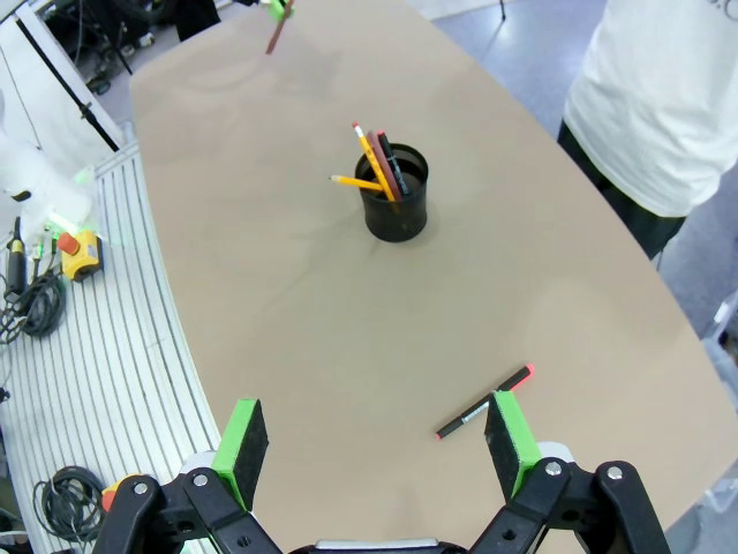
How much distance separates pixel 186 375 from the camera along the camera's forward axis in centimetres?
64.0

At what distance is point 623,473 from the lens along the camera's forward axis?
83 mm

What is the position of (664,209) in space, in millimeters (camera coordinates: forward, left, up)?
(624, -539, 141)

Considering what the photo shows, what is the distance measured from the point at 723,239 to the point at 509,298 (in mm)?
1774

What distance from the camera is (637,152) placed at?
0.57 m

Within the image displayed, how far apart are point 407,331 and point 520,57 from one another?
2.10m

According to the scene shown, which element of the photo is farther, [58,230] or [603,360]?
[58,230]

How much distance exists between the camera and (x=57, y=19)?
2113mm

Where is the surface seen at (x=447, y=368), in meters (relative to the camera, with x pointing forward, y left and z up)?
(0.469, -0.089, -0.094)

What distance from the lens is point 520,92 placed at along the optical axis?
1.84m

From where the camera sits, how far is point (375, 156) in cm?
47.1

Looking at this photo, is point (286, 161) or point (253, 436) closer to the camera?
point (253, 436)

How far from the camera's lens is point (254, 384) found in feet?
1.59

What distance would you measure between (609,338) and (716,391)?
191 millimetres

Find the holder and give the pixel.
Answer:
[396, 195]

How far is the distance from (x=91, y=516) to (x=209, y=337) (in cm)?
44.8

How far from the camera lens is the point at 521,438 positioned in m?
0.10

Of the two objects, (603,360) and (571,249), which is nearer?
(603,360)
